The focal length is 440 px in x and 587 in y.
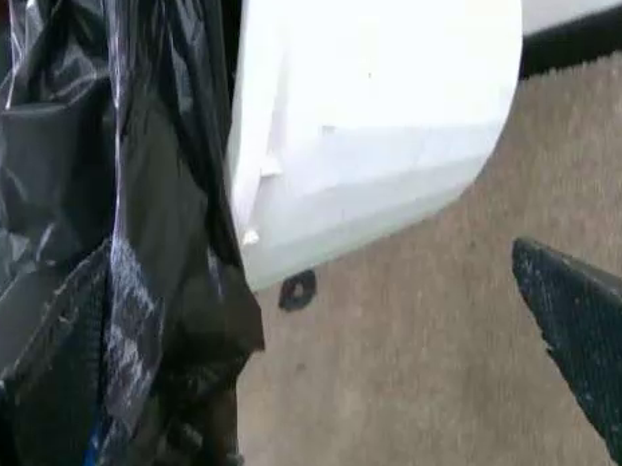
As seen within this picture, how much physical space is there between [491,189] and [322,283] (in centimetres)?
24.6

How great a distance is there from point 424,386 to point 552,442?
0.131m

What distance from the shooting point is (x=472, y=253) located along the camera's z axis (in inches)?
22.14

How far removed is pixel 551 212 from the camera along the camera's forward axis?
0.536 meters

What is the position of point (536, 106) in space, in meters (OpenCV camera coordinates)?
(0.289, -0.123, 0.591)

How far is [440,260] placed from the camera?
1.904 ft

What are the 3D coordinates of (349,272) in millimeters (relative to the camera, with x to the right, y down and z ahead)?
(54, 42, 641)

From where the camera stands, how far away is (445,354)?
531mm

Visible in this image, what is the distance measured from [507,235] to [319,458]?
1.015ft

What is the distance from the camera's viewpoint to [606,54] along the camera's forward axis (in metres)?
0.566

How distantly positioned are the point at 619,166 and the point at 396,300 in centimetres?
27.1

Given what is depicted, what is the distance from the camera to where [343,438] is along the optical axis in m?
0.549

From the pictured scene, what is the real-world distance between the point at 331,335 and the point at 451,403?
0.172m

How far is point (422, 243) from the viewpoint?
60.1 cm

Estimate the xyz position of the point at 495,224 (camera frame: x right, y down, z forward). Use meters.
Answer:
(0.226, -0.008, 0.562)

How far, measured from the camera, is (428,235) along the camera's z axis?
60.3 cm

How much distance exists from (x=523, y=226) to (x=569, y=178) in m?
0.065

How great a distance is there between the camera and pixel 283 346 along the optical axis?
650mm
